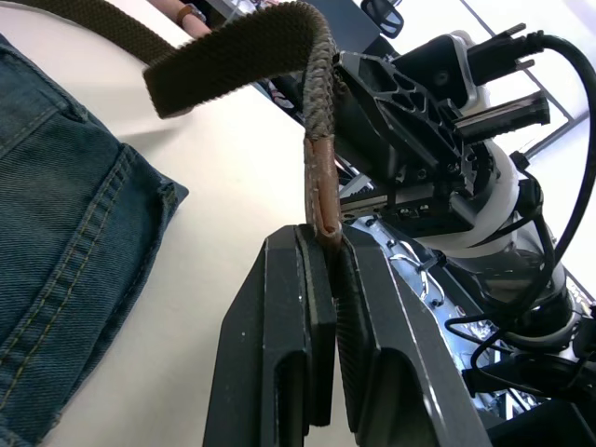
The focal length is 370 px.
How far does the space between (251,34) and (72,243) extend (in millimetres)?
120

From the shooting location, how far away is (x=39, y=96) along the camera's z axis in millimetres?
197

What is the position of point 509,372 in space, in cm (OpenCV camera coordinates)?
(18.5, 13.0, 31.2)

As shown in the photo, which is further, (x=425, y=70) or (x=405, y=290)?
(x=425, y=70)

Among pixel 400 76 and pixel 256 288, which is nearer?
pixel 256 288

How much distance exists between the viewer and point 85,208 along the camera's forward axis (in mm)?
180

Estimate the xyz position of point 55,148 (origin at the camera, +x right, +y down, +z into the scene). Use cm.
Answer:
(-12.4, -3.8, 18.6)

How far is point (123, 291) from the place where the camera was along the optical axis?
7.04 inches

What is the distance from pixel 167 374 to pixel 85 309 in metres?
0.054

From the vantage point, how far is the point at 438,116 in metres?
0.155

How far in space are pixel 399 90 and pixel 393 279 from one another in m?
0.093

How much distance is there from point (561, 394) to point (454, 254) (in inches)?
6.16

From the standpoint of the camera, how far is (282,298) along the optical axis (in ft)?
0.207

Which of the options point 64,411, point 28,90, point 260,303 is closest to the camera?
point 260,303

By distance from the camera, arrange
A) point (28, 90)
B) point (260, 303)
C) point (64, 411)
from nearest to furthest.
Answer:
1. point (260, 303)
2. point (64, 411)
3. point (28, 90)

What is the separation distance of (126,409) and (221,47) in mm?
160

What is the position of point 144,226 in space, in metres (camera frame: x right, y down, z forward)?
(-0.088, 0.002, 0.212)

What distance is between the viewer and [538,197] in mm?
210

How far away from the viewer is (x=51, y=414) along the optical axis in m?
0.128

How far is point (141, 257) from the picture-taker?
0.200 metres

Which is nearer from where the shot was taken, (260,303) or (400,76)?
(260,303)

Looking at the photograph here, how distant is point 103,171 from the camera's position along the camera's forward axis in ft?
0.660
